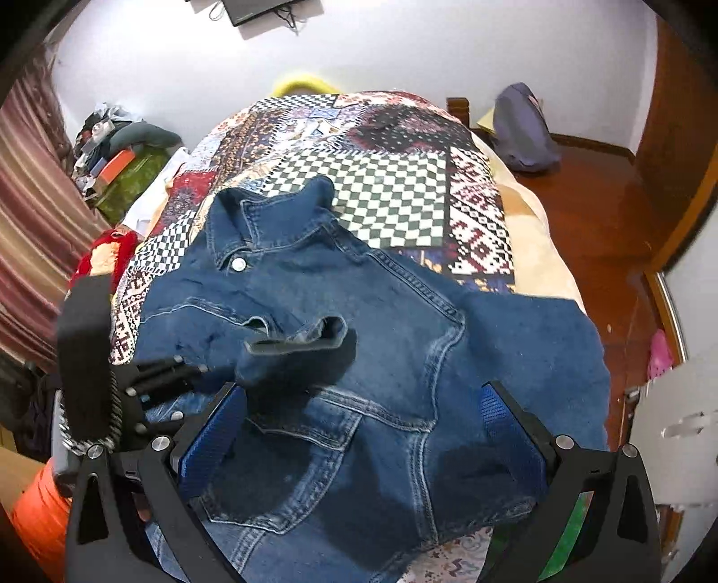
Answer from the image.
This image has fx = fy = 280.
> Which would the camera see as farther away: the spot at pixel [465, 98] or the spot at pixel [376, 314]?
The spot at pixel [465, 98].
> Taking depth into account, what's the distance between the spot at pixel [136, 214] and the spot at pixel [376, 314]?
About 965 mm.
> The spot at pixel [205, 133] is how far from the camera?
About 1281 mm.
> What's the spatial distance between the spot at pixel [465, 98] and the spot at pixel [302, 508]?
About 972 mm.
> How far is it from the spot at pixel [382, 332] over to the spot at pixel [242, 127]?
About 670 mm.
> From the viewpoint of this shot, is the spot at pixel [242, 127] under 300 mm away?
Nope.
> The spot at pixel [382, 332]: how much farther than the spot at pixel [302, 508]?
About 85 mm.
